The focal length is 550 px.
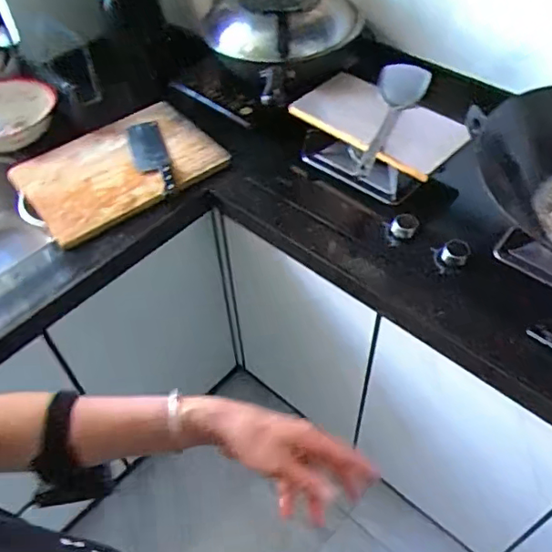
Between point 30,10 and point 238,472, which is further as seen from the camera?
point 238,472

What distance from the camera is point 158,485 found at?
1446mm

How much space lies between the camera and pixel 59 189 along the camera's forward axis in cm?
111.3

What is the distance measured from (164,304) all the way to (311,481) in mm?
664

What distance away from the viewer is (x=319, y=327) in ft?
3.37

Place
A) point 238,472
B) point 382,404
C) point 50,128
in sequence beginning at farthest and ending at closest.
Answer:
point 238,472 → point 50,128 → point 382,404

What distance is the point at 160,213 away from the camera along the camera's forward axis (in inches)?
42.06

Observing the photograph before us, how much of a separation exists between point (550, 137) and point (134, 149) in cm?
81.1

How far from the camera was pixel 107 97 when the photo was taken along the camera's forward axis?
4.134 ft

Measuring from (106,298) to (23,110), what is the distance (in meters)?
0.51

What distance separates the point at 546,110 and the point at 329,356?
59.0 centimetres

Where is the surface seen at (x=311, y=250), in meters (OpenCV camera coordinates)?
(0.068, -0.050, 1.070)

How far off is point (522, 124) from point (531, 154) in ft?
0.21

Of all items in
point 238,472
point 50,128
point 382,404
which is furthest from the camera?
point 238,472

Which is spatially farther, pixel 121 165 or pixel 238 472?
pixel 238 472

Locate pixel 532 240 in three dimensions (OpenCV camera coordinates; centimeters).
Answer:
(41.2, -5.8, 88.9)

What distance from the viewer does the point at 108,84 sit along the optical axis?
4.148 ft

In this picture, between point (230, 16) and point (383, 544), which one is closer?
point (230, 16)

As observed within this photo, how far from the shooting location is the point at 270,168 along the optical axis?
1160 millimetres

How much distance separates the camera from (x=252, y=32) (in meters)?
1.13

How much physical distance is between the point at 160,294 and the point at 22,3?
0.72 meters

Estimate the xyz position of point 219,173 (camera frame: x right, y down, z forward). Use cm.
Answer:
(-11.7, -21.5, 115.8)

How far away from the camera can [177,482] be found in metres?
1.45
